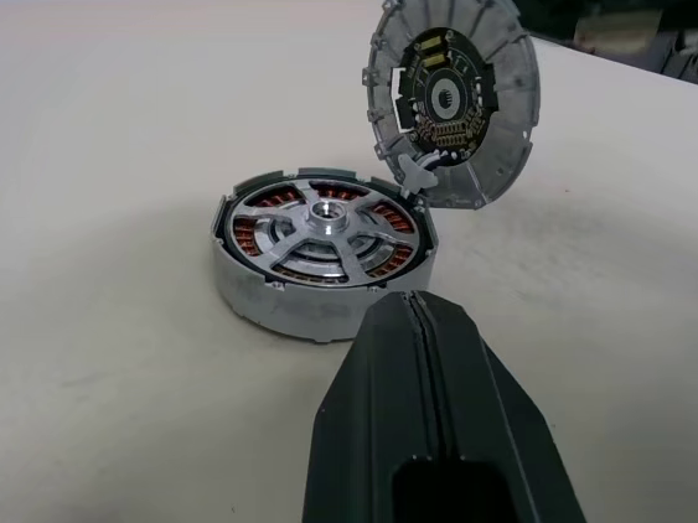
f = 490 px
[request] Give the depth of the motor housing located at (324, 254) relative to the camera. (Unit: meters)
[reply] Roughly 0.188 m.
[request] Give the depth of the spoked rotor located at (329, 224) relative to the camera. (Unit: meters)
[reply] Roughly 0.195 m.
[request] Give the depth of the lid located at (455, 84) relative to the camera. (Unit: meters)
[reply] Roughly 0.173 m.
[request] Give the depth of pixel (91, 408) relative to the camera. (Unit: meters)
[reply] Roughly 0.155 m.
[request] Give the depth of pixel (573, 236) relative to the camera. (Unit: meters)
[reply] Roughly 0.265 m.
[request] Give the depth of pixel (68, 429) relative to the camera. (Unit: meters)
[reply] Roughly 0.148 m.
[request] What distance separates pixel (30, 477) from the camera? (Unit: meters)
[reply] Roughly 0.135 m.
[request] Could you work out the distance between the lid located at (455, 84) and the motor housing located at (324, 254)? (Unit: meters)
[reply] Best guess: 0.078 m.
